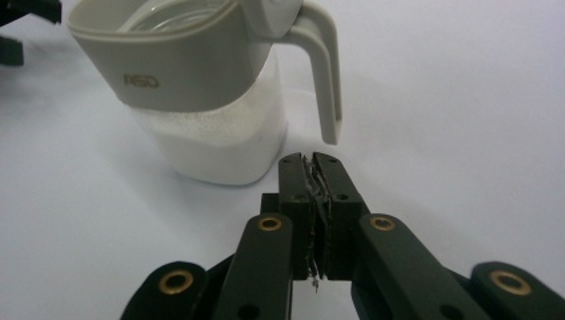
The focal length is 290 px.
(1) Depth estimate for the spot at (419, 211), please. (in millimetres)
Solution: 157 millimetres
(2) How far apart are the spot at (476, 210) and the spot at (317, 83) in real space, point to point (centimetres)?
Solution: 10.9 centimetres
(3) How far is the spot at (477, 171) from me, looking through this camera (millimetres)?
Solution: 166 millimetres
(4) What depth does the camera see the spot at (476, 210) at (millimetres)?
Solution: 153 millimetres
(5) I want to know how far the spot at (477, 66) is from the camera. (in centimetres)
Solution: 21.5 centimetres
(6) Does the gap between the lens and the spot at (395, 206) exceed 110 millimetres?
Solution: yes
